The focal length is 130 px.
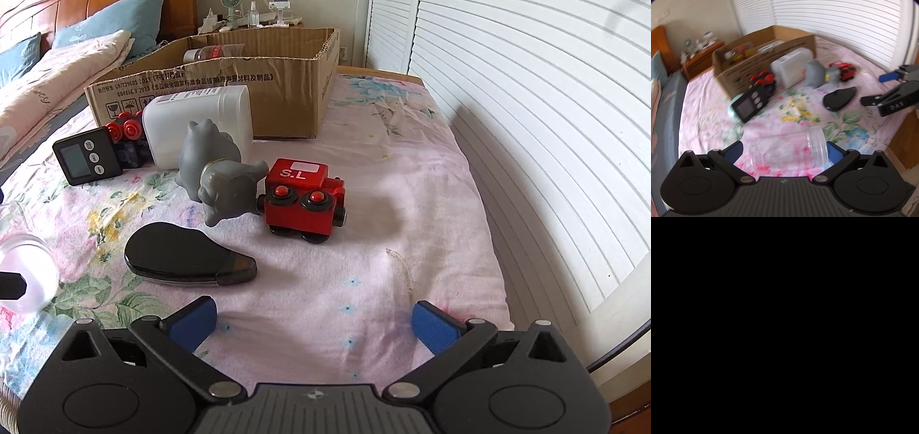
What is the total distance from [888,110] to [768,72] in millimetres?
219

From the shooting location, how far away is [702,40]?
104.0 cm

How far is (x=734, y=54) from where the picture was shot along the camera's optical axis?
34.9 cm

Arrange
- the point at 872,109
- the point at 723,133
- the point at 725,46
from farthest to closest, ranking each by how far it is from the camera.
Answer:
the point at 725,46 > the point at 723,133 > the point at 872,109

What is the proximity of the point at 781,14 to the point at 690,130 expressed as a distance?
78.1cm

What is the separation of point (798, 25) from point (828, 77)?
568 mm

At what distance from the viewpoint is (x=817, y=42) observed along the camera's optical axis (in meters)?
0.399

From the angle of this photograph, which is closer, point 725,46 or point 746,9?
point 725,46

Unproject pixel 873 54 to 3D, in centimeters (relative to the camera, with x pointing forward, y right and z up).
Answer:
(38.6, 35.8, 22.4)

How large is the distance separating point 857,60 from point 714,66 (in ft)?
1.208

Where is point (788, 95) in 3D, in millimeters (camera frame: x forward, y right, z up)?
(254, 6, 27)

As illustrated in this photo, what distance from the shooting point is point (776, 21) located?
0.714 m

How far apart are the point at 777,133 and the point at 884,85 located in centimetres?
26.1

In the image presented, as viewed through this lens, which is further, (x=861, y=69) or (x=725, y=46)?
(x=725, y=46)

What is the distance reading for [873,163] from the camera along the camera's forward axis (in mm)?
66

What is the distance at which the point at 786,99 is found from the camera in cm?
24.6

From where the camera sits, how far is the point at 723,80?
223mm

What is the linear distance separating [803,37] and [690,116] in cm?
34.3

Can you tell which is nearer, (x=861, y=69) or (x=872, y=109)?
(x=872, y=109)

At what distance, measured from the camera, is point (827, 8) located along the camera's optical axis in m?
0.406

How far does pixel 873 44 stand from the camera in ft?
1.178

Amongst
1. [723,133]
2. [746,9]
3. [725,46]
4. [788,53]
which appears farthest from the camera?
[746,9]

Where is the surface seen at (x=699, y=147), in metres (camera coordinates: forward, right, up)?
(0.206, -0.175, -0.078)
